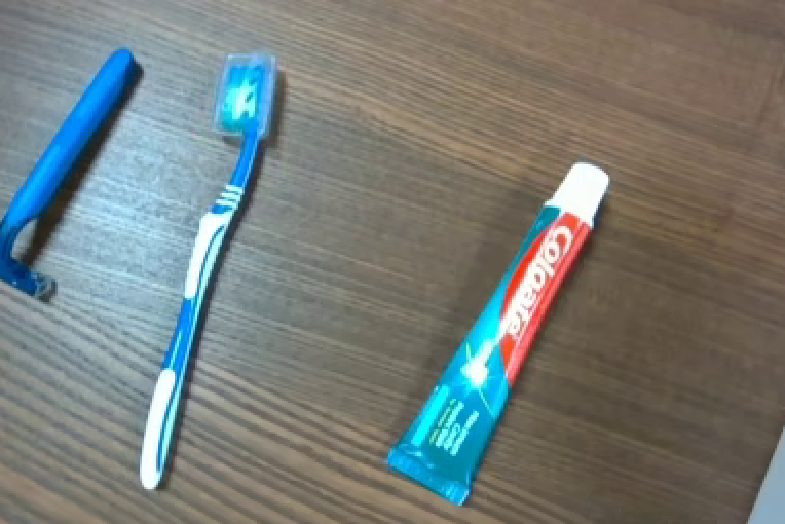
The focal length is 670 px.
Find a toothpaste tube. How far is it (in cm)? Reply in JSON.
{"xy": [438, 448], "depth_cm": 26.5}
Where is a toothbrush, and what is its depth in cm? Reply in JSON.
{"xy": [243, 109], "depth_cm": 27.9}
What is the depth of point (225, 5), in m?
0.299
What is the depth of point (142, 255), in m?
0.288
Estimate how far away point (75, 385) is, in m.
0.283
